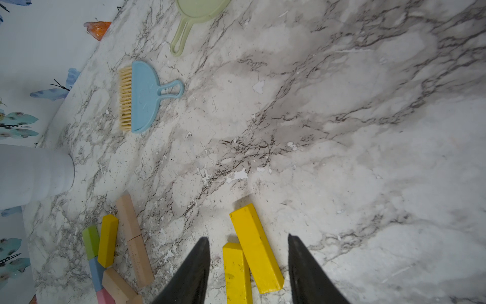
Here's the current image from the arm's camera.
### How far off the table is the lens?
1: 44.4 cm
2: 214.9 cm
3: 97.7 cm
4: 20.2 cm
4

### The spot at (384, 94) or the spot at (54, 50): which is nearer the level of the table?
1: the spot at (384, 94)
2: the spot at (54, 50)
1

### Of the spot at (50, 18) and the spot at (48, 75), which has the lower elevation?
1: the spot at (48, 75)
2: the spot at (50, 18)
1

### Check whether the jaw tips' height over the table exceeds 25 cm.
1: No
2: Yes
1

